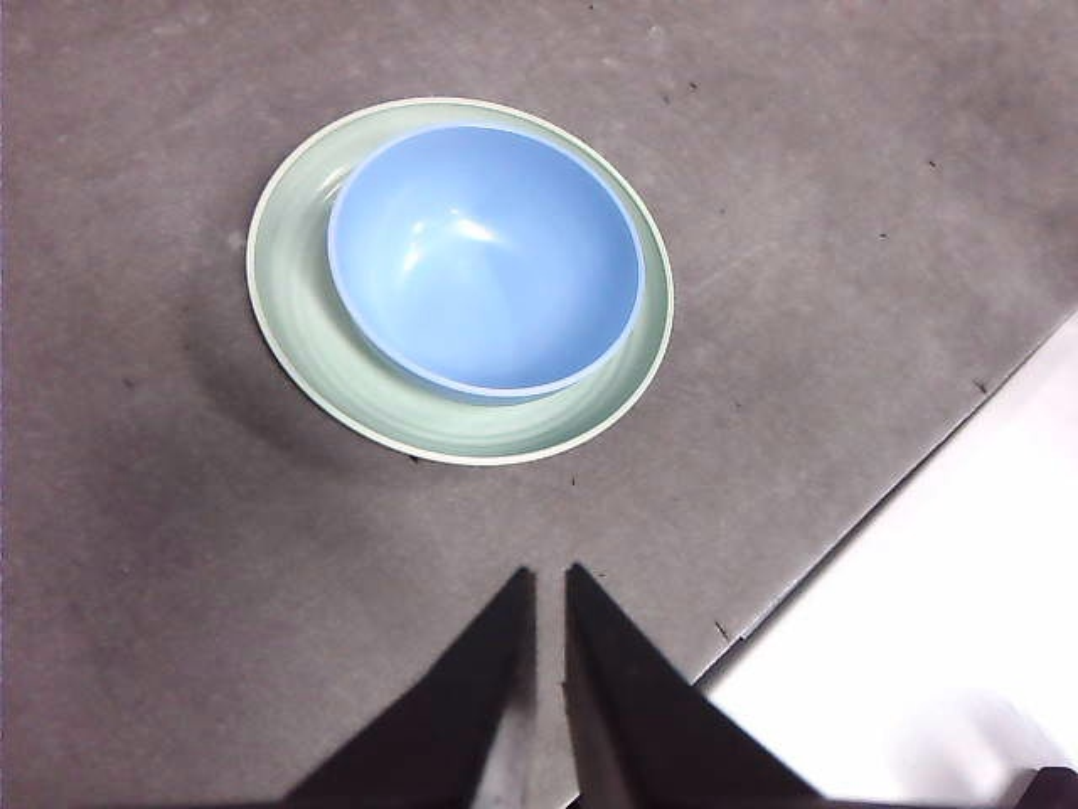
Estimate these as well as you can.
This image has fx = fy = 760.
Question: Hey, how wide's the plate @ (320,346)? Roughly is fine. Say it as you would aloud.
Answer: Two hundred two millimetres.

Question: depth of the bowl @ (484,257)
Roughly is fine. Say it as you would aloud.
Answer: Three hundred eighty-eight millimetres.

